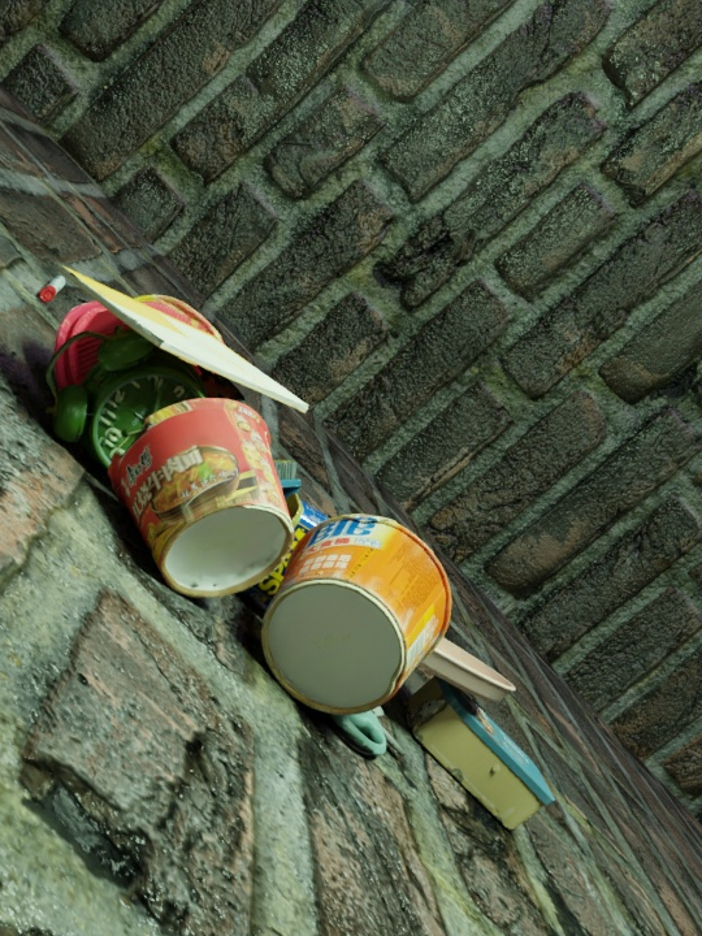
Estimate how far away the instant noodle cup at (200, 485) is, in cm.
95.0
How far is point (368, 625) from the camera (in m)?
0.935
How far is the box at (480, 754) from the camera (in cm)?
127.1
